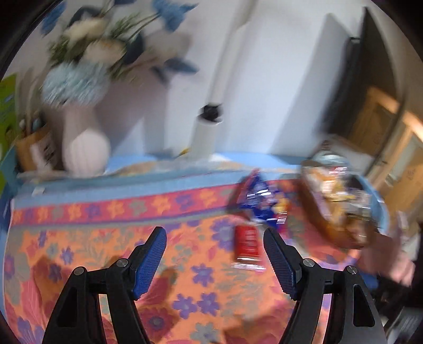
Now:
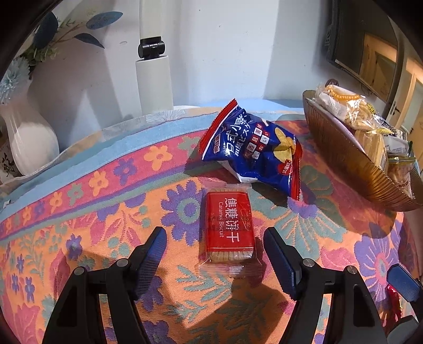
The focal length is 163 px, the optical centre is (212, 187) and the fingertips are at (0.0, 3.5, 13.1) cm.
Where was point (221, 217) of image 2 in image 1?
[244, 239]
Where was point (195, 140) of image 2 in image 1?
[231, 190]
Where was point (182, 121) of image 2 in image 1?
[224, 175]
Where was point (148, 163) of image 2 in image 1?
[201, 200]
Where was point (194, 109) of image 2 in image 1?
[228, 163]
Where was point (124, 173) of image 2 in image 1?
[183, 203]
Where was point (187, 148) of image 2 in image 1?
[226, 195]
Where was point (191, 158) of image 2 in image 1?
[228, 202]
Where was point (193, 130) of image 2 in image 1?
[230, 183]
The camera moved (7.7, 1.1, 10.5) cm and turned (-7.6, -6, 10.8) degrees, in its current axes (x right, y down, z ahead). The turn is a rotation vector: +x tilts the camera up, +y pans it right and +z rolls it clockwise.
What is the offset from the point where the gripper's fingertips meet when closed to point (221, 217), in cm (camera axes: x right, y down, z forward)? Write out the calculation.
Same point in image 1: (244, 239)
Lens distortion: too large to triangulate
Estimated depth ≈ 12.3 cm
Right of the camera = (x - centre x) × depth / focal length = (221 - 212) × 12.3 / 163 = 0.7 cm
Down from the camera = (y - centre y) × depth / focal length = (217 - 187) × 12.3 / 163 = 2.3 cm
From the fingertips = (right, down, depth) - fingertips = (0.7, 2.3, 12.3) - (0.0, 3.5, 13.1) = (0.7, -1.2, -0.8) cm
Between the fingers? maybe
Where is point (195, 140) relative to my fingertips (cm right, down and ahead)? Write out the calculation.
Same point in image 1: (231, 190)
Lens distortion: small
Without the rotation = (231, 190) rotated by (7.6, 6, -10.8) degrees = (247, 163)
Parallax in x = 247 - 195 = 52 px
Pixels from centre = 247 - 212 = 35 px
Depth = (focal length × move right - pixels from centre × move ahead) / parallax = (163 × 7.7 - 35 × 10.5) / 52 = (1255.1 - 367.5) / 52 = 887.6 / 52 = 17.1 cm
Right of the camera ≈ -1.9 cm
Down from the camera ≈ -5.1 cm
From the fingertips = (right, down, depth) - fingertips = (-1.9, -5.1, 17.1) - (0.0, 3.5, 13.1) = (-1.9, -8.6, 4.0) cm
Between the fingers? no
